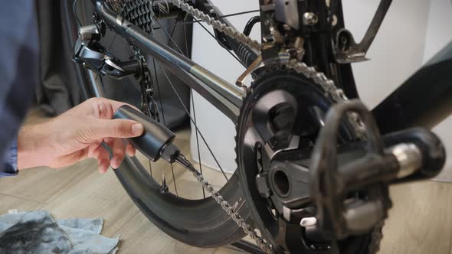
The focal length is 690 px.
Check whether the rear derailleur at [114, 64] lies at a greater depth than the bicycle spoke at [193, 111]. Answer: No
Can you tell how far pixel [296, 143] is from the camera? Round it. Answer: 24 inches
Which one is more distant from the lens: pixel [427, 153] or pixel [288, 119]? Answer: Pixel [288, 119]
